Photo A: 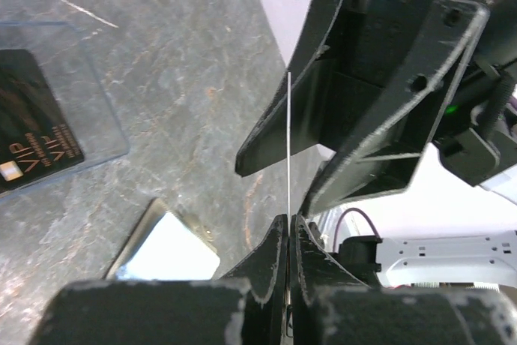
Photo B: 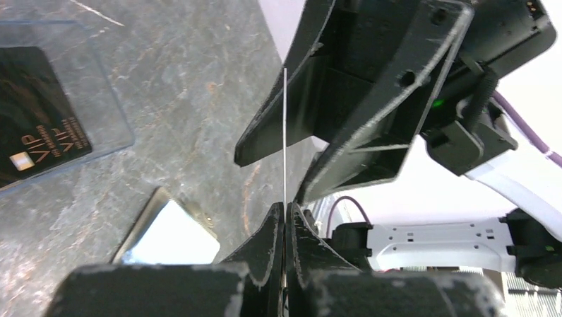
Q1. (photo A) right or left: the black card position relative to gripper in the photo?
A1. left

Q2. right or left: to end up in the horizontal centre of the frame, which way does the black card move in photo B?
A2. right

